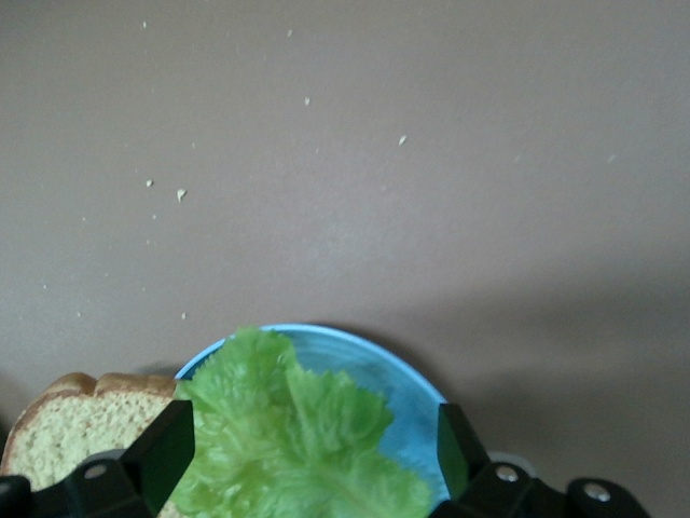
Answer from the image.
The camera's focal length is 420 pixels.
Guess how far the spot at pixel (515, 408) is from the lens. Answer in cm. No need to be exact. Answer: ~22 centimetres.
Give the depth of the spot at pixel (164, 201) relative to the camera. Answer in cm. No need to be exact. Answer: ~27 centimetres.
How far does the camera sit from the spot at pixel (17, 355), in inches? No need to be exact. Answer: ~12 inches.
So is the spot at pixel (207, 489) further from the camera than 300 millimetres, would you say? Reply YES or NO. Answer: NO.
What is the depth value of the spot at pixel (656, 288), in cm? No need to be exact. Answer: ~20 centimetres.
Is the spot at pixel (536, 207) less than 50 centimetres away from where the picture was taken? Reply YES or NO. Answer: YES.
